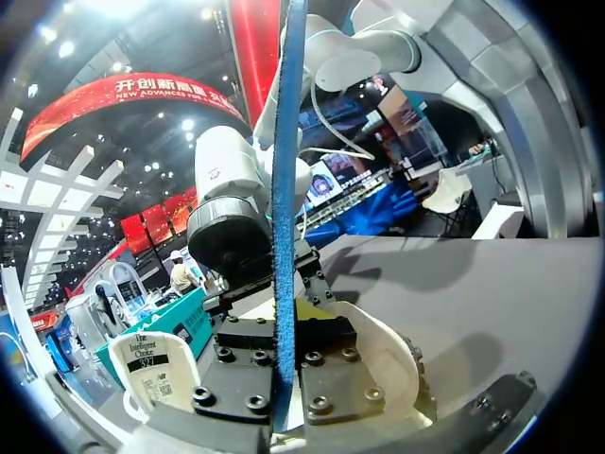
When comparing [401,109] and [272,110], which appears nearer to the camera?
[272,110]

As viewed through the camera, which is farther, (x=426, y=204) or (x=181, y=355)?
(x=426, y=204)

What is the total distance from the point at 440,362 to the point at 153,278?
7019 millimetres

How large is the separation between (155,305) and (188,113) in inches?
197.32

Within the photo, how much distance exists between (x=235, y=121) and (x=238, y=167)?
226.61 inches

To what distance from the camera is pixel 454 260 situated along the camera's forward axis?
24.0 centimetres

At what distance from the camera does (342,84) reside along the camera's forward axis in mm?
316

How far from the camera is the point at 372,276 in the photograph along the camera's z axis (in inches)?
15.02

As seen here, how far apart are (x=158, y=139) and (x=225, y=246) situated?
230.33 inches

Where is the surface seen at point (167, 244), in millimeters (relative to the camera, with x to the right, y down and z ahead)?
(-4313, 609, 5750)

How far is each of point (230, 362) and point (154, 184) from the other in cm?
749.0

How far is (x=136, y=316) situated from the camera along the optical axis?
3404 mm

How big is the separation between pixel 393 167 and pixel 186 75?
484.4 centimetres

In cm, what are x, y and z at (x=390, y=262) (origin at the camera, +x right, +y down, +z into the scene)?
(20.3, 7.7, 38.9)

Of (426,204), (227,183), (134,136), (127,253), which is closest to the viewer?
(227,183)

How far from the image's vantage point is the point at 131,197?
16.761 ft

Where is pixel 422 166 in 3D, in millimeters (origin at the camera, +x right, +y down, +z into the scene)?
(2999, -1413, 3929)

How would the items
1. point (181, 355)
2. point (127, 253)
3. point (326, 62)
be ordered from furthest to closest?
point (127, 253)
point (326, 62)
point (181, 355)

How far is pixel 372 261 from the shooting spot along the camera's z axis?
1.496 feet

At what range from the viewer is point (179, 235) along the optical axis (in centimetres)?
599.9

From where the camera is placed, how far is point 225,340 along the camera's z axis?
72 mm

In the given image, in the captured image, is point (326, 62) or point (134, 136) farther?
point (134, 136)

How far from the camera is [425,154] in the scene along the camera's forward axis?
12.527ft
